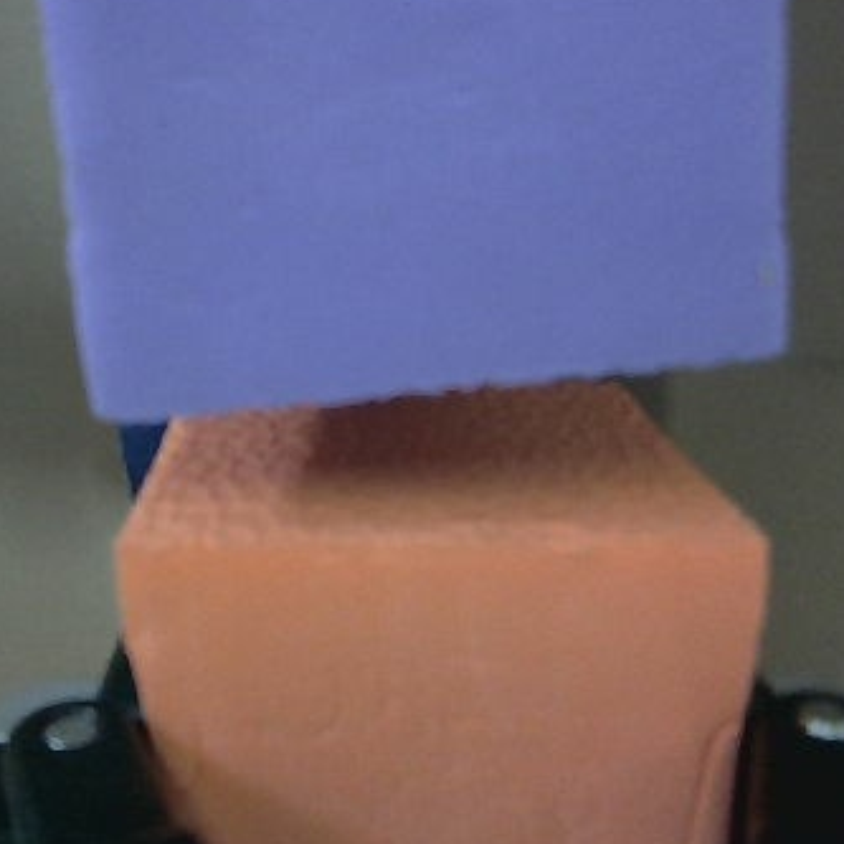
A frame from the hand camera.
Query: Is the orange block within a radius of 81 mm around the gripper fingertips? True or false?
Result: True.
